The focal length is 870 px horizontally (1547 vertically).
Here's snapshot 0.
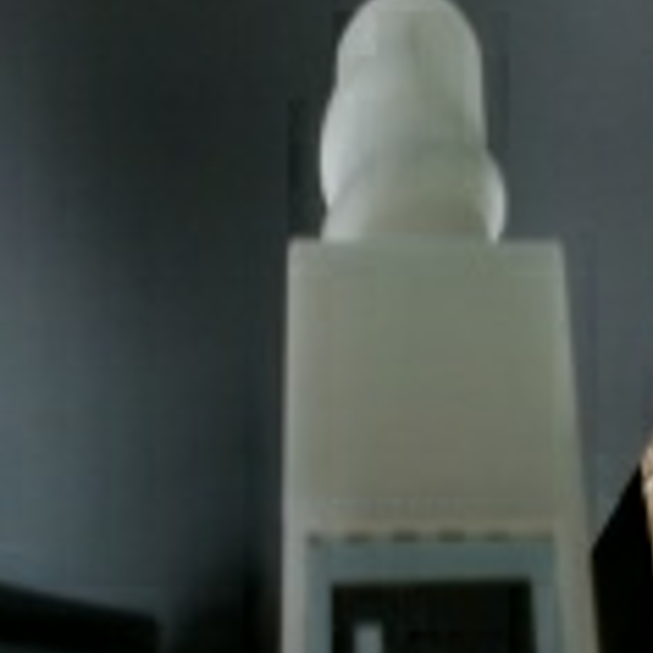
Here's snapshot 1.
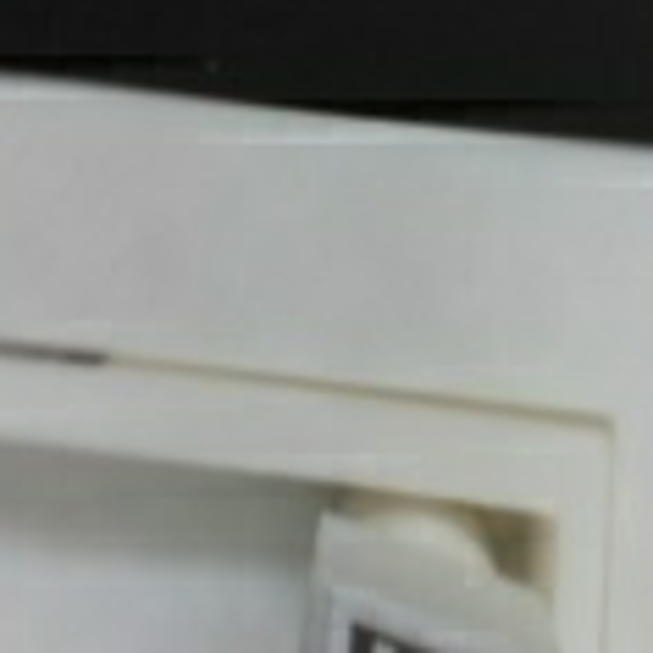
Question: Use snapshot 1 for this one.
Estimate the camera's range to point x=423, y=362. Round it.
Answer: Approximately 5in.

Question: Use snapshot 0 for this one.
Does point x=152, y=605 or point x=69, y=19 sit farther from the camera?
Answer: Point x=152, y=605.

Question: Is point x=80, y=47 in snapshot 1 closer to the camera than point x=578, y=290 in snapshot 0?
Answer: Yes.

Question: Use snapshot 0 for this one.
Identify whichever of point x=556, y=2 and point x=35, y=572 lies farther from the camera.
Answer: Point x=35, y=572.

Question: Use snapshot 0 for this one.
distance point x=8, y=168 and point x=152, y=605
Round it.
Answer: Approximately 8in.

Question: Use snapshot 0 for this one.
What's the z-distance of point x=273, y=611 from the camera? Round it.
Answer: Approximately 19in.

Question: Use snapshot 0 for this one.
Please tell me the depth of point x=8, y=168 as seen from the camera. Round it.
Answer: Approximately 13in.

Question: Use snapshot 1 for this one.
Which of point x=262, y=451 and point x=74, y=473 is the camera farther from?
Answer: Point x=74, y=473.

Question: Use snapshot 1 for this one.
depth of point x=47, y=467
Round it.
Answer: Approximately 6in.

